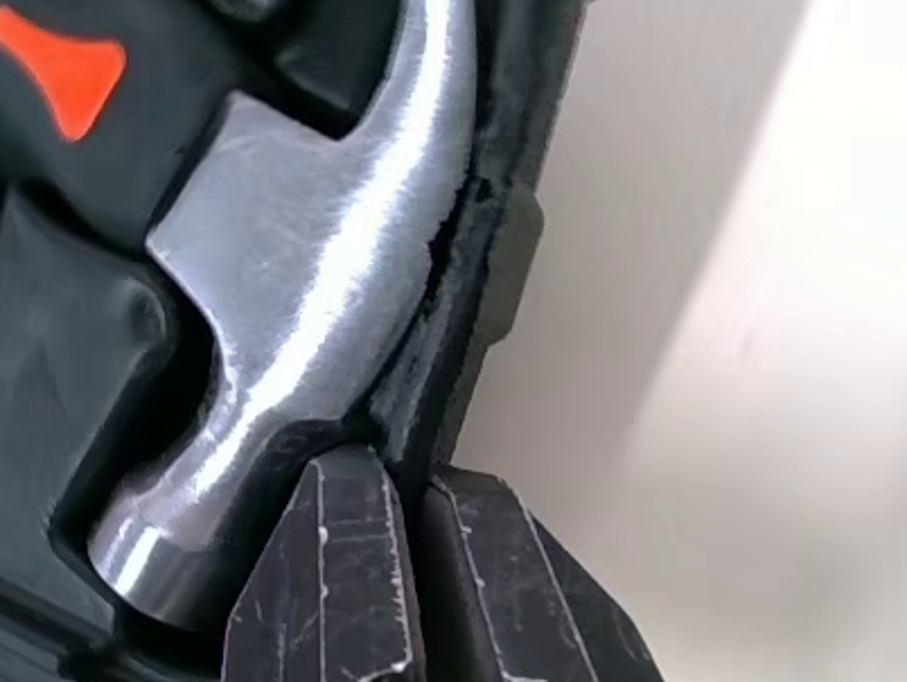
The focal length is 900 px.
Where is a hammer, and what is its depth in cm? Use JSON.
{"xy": [296, 233], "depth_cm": 9.9}
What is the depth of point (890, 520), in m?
0.111
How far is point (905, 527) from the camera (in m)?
0.110
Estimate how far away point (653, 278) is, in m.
0.124
